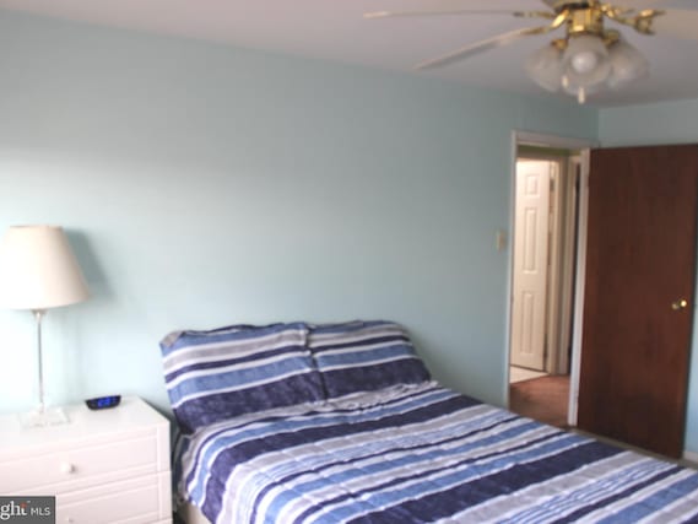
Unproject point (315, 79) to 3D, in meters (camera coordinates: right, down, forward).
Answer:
(-0.16, -0.89, 3.13)

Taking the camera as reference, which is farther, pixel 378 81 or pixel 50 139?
pixel 378 81

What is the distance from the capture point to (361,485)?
80.6 inches

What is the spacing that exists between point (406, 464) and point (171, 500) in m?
0.94

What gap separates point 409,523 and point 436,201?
215cm

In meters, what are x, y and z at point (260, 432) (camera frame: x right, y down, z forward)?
(-0.34, 0.66, 2.49)

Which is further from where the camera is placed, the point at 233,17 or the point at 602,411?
the point at 602,411

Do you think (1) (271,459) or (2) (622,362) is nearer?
(1) (271,459)

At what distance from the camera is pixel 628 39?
102 inches

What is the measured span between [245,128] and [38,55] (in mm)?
874

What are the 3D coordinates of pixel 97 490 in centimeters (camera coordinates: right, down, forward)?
(-90, 82, 232)

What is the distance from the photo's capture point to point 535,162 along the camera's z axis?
552cm

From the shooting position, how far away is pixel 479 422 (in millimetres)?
2686

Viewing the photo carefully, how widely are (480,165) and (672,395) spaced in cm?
186

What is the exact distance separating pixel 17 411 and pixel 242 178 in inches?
52.2

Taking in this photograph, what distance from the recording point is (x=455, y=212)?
3.74 meters

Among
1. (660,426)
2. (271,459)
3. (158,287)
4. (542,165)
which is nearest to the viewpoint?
(271,459)

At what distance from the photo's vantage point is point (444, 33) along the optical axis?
8.44 ft

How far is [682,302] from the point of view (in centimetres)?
383

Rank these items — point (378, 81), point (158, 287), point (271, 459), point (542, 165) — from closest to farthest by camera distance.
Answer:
1. point (271, 459)
2. point (158, 287)
3. point (378, 81)
4. point (542, 165)

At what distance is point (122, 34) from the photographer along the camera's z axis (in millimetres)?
2609

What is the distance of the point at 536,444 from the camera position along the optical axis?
2444 millimetres

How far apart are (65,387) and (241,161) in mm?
1210
